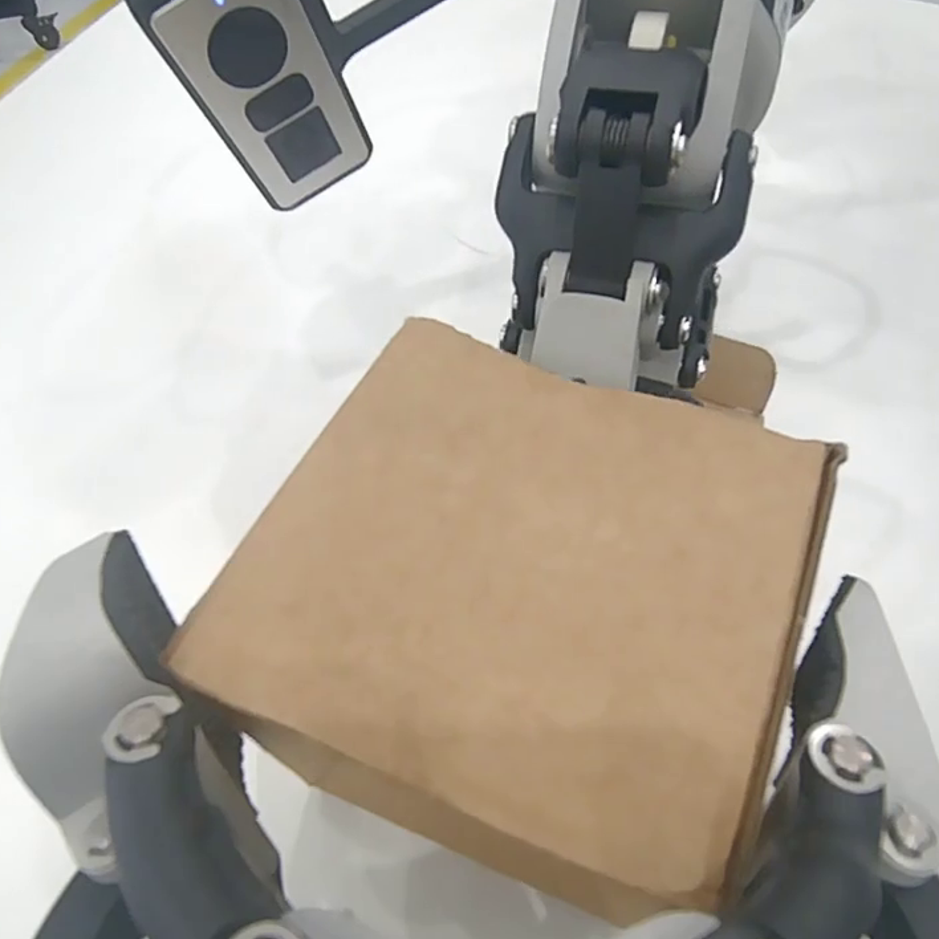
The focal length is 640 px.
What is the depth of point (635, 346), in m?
0.12
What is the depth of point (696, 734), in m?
0.09
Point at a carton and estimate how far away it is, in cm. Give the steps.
Pixel: (516, 596)
Opposite edges: (254, 524), (781, 702)
Apparent size = sqrt((781 - 254)**2 + (702 - 524)**2) = 556 px
Real size ~ 8.4 cm
Distance = focal length * real size / apparent size = 640 * 8.4 / 556 = 9.7 cm
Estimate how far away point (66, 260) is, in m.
0.26
